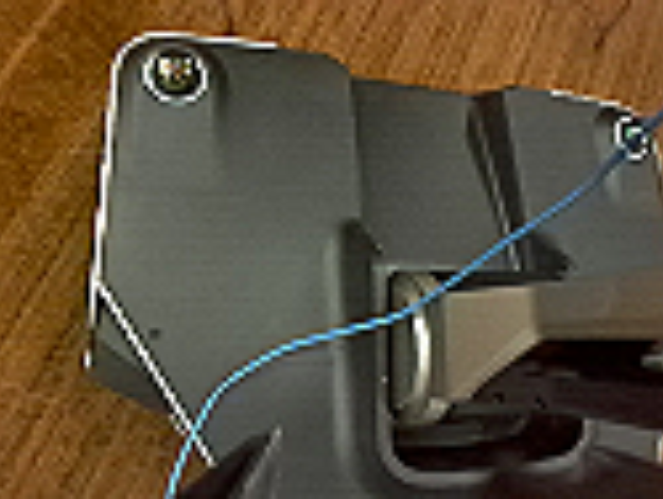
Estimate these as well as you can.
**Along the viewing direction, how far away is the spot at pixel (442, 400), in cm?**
34 centimetres.

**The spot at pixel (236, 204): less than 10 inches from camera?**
No.

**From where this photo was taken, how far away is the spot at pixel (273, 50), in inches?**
19 inches.

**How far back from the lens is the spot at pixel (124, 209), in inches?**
16 inches.

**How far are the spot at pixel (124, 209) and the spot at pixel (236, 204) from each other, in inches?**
4 inches.

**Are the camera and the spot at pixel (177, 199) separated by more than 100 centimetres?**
No.

